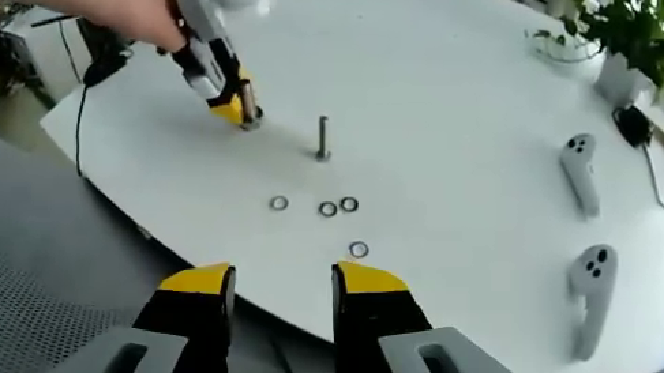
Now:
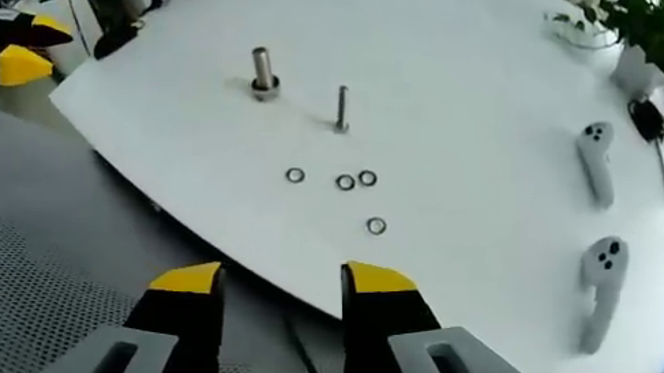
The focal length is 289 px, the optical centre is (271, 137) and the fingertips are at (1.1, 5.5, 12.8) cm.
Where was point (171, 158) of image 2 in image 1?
[159, 187]
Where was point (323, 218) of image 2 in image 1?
[307, 245]
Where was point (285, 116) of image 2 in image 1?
[269, 146]
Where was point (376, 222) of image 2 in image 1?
[358, 246]
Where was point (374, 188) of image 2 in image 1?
[355, 214]
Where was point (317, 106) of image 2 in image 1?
[299, 136]
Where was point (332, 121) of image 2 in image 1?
[313, 150]
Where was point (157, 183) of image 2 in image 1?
[145, 211]
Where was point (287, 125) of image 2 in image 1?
[270, 155]
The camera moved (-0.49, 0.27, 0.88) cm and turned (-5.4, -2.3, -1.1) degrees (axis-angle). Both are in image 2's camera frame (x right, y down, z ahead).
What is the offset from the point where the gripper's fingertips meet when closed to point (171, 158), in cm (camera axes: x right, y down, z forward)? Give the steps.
In image 1: (159, 187)
Lens distortion: small
Corrected for the turn = (159, 187) rotated by (5.4, 2.3, 1.1) degrees = (173, 157)
Parallax in x = 173 - 171 = 2 px, too small to triangulate
Depth ≈ 32.6 cm
Right of the camera ≈ -11.8 cm
Down from the camera ≈ 2.4 cm
Offset = (right, down, depth) - fingertips = (-11.8, 2.4, 32.6) - (1.1, 5.5, 12.8) = (-12.9, -3.1, 19.8) cm
If I closed now, would that point be between the fingertips? no
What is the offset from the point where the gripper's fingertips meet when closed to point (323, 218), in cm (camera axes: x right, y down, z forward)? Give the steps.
In image 1: (307, 245)
Lens distortion: small
Corrected for the turn = (307, 245) rotated by (5.4, 2.3, 1.1) degrees = (316, 216)
Parallax in x = 316 - 323 = -7 px, too small to triangulate
Depth ≈ 25.5 cm
Right of the camera ≈ 4.8 cm
Down from the camera ≈ 7.4 cm
Offset = (right, down, depth) - fingertips = (4.8, 7.4, 25.5) - (1.1, 5.5, 12.8) = (3.7, 1.9, 12.7) cm
If I closed now, would that point be between the fingertips? no
